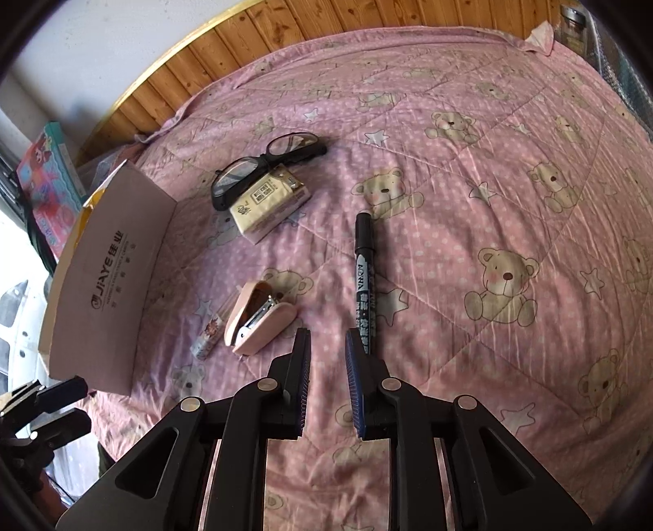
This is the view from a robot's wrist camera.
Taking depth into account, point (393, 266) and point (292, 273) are 7.9 cm apart.
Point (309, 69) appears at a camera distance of 39.5 cm.
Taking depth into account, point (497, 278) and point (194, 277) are 27.3 cm apart.
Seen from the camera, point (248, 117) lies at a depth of 36.9 cm.
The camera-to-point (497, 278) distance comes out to 13.9 cm.
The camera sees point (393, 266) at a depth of 17.1 cm.
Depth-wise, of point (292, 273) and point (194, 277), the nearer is point (292, 273).
